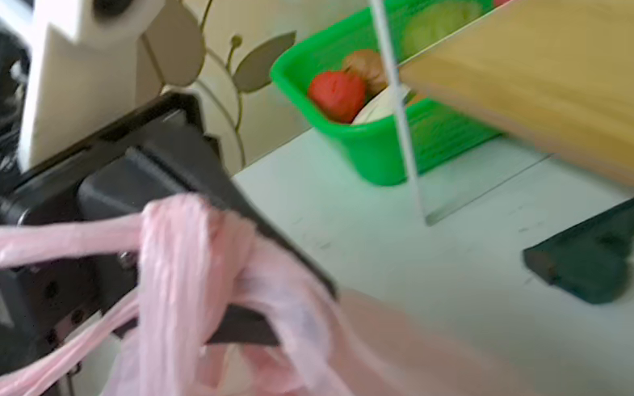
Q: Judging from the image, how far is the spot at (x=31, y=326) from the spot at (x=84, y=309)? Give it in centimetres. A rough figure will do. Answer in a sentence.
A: They're about 2 centimeters apart.
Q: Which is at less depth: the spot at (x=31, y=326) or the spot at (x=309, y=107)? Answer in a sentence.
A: Pretty sure it's the spot at (x=31, y=326).
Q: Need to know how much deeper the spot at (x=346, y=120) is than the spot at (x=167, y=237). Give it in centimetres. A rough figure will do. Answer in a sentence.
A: I'd say 58 centimeters.
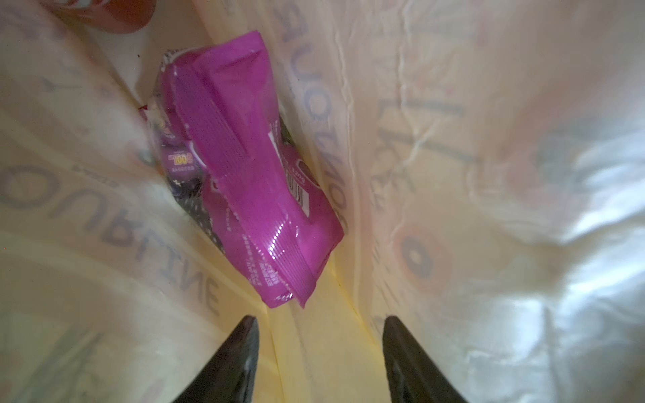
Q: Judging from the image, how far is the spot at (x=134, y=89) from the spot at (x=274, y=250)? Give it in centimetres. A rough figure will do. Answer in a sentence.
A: They're about 19 centimeters apart.
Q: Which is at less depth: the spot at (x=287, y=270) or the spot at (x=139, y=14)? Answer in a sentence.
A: Pretty sure it's the spot at (x=287, y=270).
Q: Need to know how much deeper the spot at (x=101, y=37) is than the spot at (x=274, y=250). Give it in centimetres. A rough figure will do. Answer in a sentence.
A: I'd say 6 centimeters.
